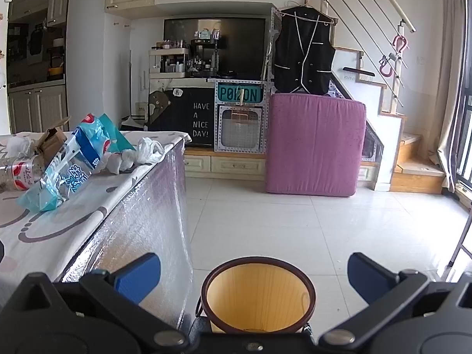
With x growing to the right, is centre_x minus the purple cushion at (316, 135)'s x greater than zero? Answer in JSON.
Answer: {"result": "no"}
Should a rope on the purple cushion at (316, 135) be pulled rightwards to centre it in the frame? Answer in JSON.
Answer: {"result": "no"}
